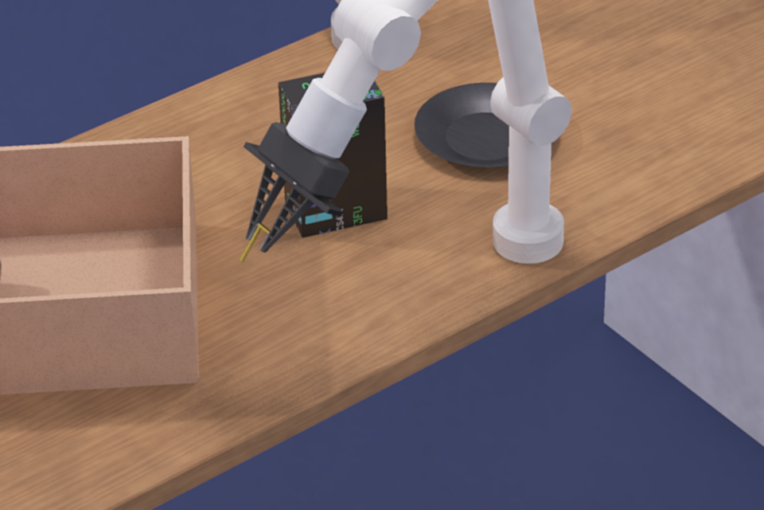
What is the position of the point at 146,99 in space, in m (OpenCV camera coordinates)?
(-0.401, -0.265, 4.148)

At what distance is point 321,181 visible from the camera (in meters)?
2.32

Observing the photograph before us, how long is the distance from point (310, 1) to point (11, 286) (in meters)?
1.86

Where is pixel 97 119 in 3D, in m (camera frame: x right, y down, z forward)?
(-0.479, -0.227, 4.104)

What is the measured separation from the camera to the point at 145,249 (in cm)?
264.1

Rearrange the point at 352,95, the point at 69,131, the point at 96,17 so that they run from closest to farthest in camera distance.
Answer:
the point at 352,95 < the point at 69,131 < the point at 96,17

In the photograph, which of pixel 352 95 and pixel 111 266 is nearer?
pixel 352 95

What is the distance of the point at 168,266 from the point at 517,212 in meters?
0.38

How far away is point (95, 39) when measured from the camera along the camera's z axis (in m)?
4.29

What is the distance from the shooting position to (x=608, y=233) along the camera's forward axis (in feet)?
8.69

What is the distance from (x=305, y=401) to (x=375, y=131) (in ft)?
1.06

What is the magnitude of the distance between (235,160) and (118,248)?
7.87 inches

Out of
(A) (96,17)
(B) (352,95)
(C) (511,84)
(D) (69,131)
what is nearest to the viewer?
(B) (352,95)

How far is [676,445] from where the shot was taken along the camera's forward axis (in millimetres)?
3458

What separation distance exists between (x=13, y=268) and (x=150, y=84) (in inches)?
62.61

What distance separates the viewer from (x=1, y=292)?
8.495ft

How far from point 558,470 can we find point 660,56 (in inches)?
29.38

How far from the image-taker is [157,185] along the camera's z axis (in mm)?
2631

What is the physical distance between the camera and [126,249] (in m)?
2.64

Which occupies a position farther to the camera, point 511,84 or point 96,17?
point 96,17

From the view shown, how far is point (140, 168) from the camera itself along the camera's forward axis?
2.62 metres

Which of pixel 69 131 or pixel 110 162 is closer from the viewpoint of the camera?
pixel 110 162

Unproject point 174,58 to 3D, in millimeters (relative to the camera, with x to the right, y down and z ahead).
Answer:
(-361, -341, 4242)
